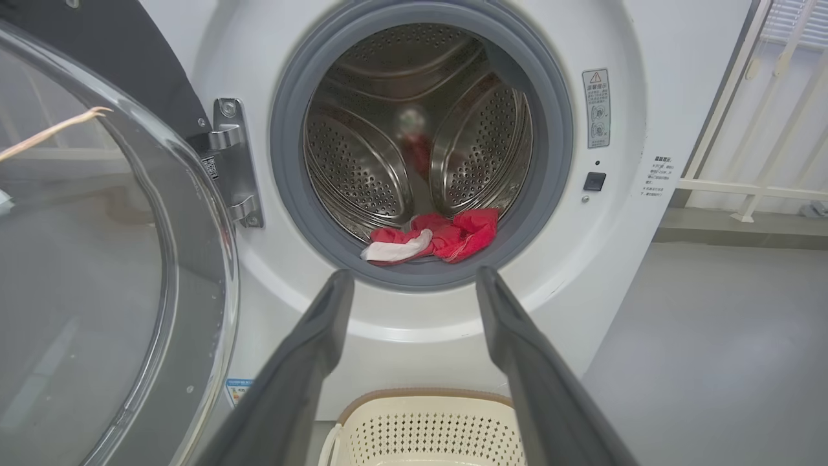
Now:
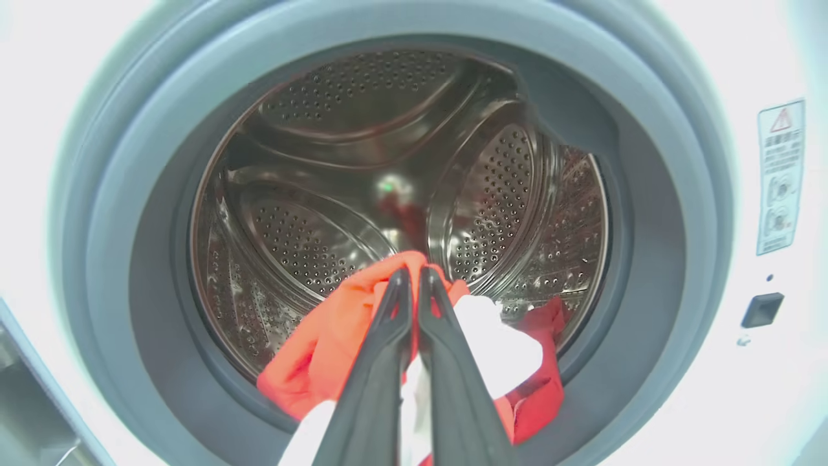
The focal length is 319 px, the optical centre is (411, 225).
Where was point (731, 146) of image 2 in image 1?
[569, 92]
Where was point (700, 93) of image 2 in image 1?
[553, 68]
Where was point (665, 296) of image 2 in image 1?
[548, 170]
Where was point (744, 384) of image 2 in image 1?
[590, 227]
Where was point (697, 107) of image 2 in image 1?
[551, 73]
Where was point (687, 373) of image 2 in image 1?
[557, 213]
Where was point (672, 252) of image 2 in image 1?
[548, 144]
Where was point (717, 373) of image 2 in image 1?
[573, 216]
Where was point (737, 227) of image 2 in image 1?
[575, 132]
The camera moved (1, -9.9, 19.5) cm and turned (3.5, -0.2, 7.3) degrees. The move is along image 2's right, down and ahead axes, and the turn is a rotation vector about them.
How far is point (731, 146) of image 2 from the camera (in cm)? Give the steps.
Match in image 1: (569, 92)
Lens distortion: too large to triangulate
Depth by eye ≈ 12.2 cm
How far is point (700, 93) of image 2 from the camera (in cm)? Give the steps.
Match in image 1: (553, 68)
Lens distortion: too large to triangulate
Depth by eye ≈ 11.2 cm
